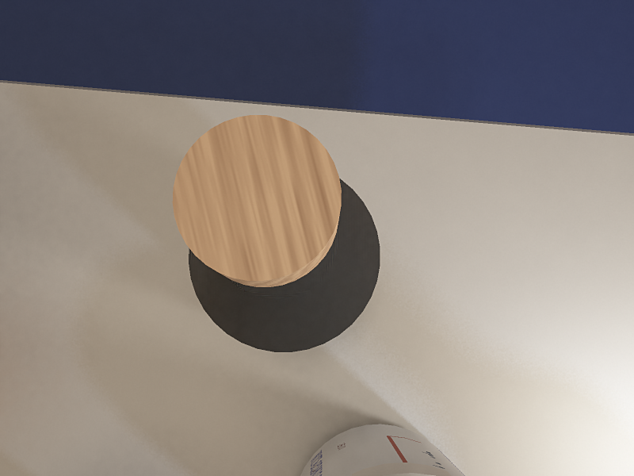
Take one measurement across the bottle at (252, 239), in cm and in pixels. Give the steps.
Actual size: about 5.6 cm
Edge pixels: (189, 261), (363, 203)
Size in pixels = sqrt((363 - 189)^2 + (261 - 203)^2) = 183 px
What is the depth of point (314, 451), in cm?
33.9
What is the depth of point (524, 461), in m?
0.337
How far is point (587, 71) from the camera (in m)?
1.064
